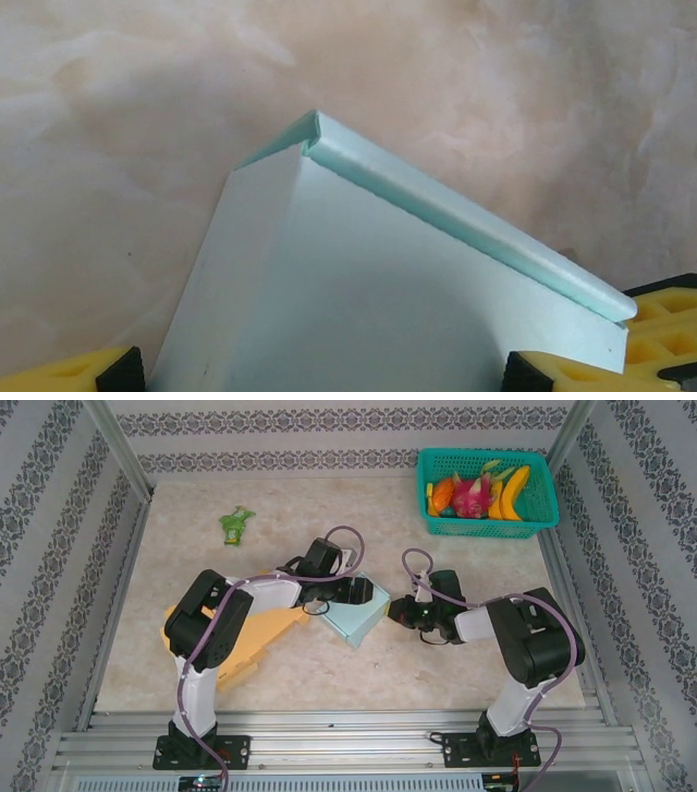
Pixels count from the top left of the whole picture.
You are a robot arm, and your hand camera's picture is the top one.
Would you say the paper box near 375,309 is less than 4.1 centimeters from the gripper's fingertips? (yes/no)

yes

